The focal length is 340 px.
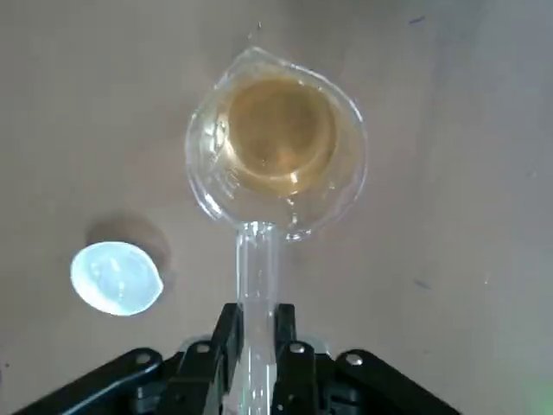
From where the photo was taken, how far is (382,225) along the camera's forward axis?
10.49 inches

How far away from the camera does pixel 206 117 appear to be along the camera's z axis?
0.218 meters

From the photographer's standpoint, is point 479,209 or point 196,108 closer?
point 196,108

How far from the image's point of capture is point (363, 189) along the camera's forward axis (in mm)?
253

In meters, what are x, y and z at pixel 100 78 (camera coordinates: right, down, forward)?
(-0.114, -0.086, 0.214)

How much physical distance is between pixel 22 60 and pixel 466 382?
1.554ft

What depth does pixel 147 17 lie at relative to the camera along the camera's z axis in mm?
200

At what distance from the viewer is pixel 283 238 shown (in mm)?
262

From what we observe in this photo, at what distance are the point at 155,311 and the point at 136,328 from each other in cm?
2.8

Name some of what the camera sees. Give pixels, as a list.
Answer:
- clear glass test tube [257, 277]

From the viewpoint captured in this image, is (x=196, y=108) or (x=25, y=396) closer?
(x=196, y=108)

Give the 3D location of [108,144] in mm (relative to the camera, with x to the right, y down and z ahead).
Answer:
(-118, -47, 233)

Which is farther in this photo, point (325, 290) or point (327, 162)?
point (325, 290)

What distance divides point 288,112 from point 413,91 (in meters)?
0.087

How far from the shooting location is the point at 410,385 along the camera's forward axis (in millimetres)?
90

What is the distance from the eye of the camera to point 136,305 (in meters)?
0.265

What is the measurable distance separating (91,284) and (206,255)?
0.297 feet

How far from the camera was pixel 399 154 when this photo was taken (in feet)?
0.792
